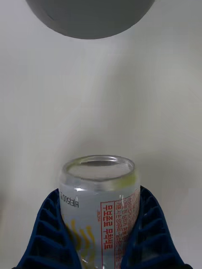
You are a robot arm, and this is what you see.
Query: i need the depth for the gray bin at (90, 17)
Use metres.
Result: 0.151
Query: Let me know the depth of the surface at (18, 49). Use metres.
Result: 0.182
Query: What distance separates the surface at (126, 85) from the camera? Use metres.
Result: 0.175
